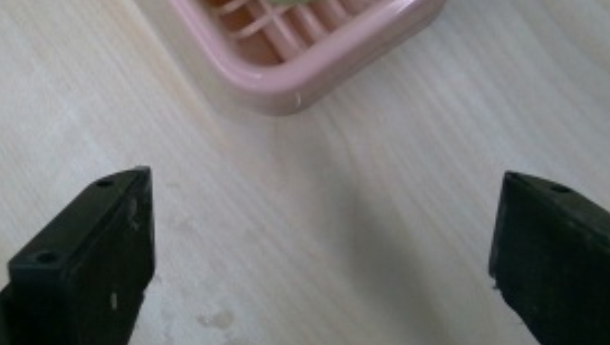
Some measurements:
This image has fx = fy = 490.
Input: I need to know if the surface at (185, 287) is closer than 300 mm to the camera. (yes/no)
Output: yes
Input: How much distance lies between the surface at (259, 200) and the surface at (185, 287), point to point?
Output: roughly 40 mm
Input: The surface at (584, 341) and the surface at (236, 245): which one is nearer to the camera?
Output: the surface at (584, 341)
